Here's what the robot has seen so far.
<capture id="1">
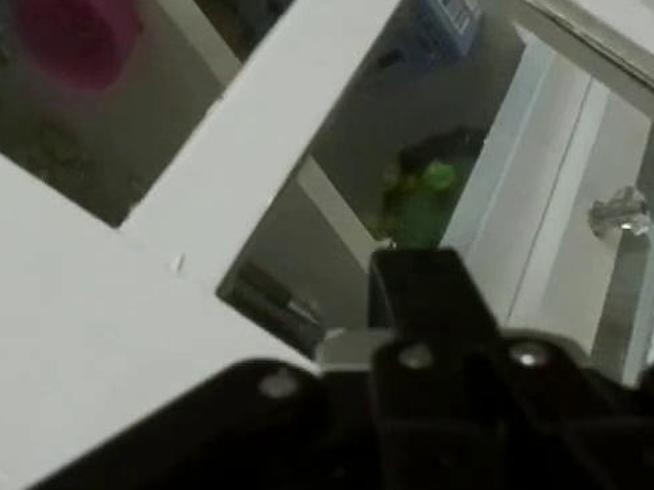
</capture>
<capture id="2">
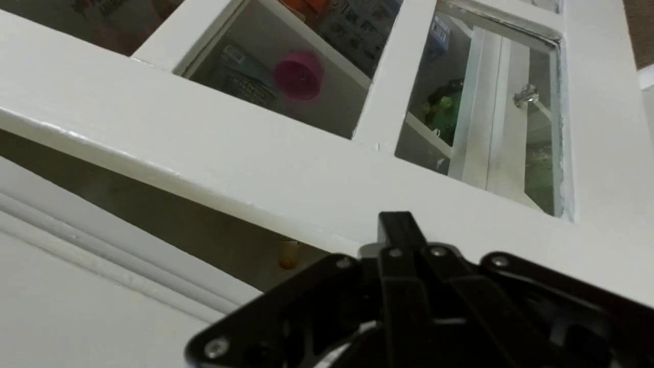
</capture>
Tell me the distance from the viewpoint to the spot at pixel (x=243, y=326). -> 92 millimetres.
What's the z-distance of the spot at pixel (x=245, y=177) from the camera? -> 179 millimetres.
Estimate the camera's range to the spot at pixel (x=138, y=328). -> 213 millimetres.
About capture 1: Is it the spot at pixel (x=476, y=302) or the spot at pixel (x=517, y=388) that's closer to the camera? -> The spot at pixel (x=517, y=388).
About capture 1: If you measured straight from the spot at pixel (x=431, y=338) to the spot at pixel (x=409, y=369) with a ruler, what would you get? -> 11 millimetres.
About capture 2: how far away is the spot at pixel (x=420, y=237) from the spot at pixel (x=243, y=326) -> 77 millimetres.
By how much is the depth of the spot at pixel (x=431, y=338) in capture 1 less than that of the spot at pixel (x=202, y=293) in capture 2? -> 117 millimetres.
